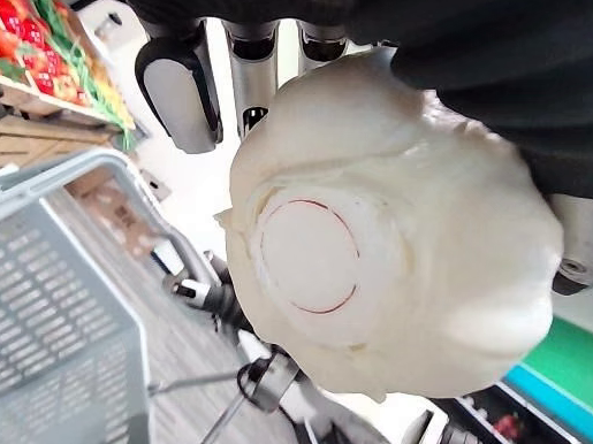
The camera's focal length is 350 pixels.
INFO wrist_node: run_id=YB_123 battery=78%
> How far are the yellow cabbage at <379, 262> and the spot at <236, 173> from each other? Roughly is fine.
roughly 5 cm
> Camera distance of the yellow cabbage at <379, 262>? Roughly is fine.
It's roughly 8 cm from the lens.
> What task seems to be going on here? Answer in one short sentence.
The robot seems to be handling produce near a basket, perhaps to pack or sort it.
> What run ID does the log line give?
YB_123
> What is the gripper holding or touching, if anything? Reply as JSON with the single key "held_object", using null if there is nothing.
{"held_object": "pale, rounded cabbage-like object"}
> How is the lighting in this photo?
Bright, with some overexposed areas
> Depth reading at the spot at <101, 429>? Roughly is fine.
Estimated at 34 cm.
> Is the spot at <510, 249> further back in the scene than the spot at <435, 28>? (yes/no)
yes
